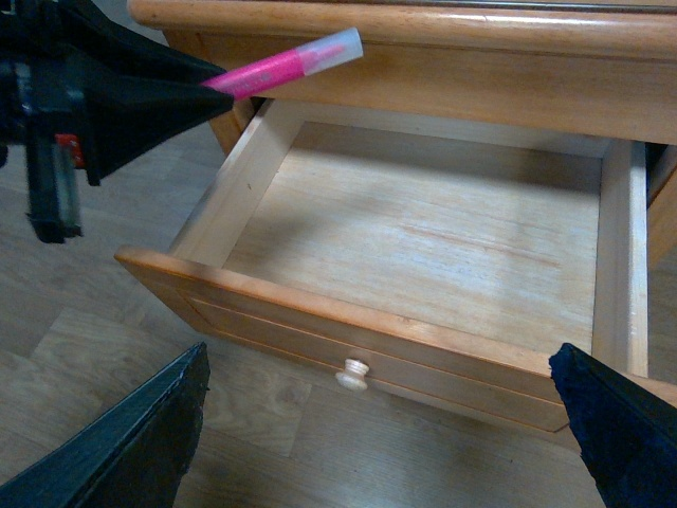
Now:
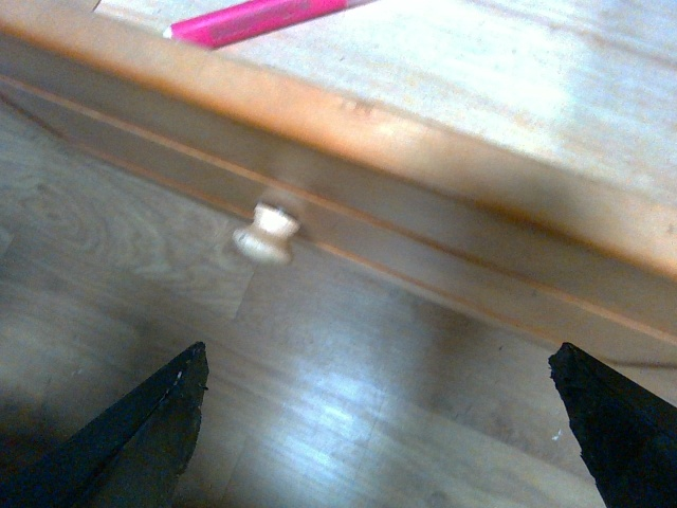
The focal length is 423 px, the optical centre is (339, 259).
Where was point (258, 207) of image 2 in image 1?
[347, 360]
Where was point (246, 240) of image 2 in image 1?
[345, 378]
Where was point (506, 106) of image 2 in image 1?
[468, 292]
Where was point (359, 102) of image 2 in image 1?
[404, 317]
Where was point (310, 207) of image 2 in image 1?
[374, 356]
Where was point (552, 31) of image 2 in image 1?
[486, 250]
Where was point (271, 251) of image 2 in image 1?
[358, 383]
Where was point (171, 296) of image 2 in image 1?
[235, 442]
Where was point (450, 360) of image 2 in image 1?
[471, 475]
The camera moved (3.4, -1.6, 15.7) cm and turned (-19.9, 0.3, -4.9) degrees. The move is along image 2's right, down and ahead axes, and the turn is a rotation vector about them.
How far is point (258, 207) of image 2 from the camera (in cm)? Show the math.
Match in image 1: (347, 360)
Lens distortion: small
Corrected for the turn = (347, 360) rotated by (19.9, -0.3, 4.9) degrees = (342, 211)
Disparity in x = 342 - 258 = 84 px
Pixels from centre = 342 - 339 = 3 px
Depth = (focal length * move right - pixels from centre * move ahead) / disparity = (423 * 3.4 - 3 * 15.7) / 84 = (1438.2 - 47.1) / 84 = 1391.1 / 84 = 16.6 cm
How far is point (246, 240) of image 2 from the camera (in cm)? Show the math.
Match in image 1: (345, 378)
Lens distortion: small
Corrected for the turn = (345, 378) rotated by (19.9, -0.3, 4.9) degrees = (339, 228)
Disparity in x = 339 - 246 = 93 px
Pixels from centre = 339 - 339 = 0 px
Depth = (focal length * move right - pixels from centre * move ahead) / disparity = (423 * 3.4 - 0 * 15.7) / 93 = (1438.2 - 0) / 93 = 1438.2 / 93 = 15.5 cm
